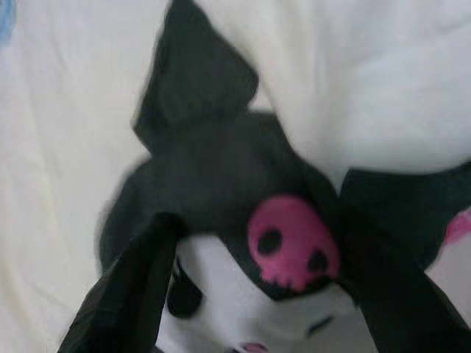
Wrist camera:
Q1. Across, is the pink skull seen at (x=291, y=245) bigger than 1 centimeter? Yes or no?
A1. Yes

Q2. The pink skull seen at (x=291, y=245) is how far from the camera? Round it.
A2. 4 inches

